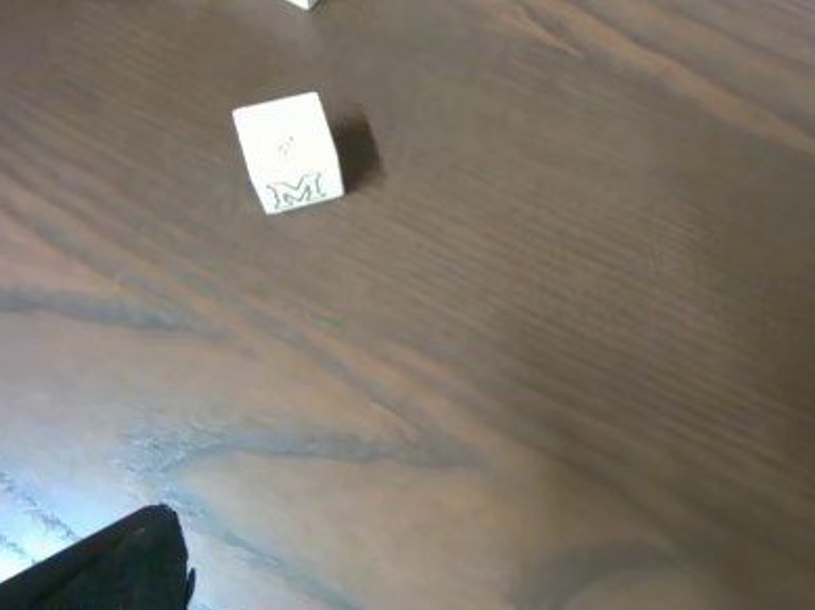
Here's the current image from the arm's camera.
Input: Edge to edge, how wide is the block located at [283, 128]? (Unit: cm)
Output: 3.0cm
Input: Estimate how far from the lens the block located at [283, 128] is. (Unit: cm)
Output: 23.9cm
